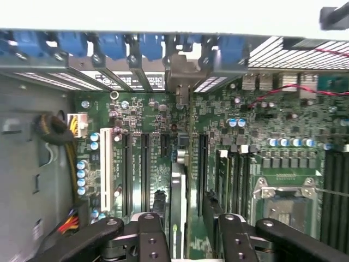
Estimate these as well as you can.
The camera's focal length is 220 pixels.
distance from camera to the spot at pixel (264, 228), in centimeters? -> 9.2 cm.
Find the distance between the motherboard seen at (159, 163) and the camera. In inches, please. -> 9.2 in.
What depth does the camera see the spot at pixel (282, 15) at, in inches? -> 3.2 in.
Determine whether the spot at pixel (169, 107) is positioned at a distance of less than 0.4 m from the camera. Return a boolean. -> True
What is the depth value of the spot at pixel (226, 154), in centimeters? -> 21.7 cm.
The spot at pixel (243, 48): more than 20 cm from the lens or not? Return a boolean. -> False
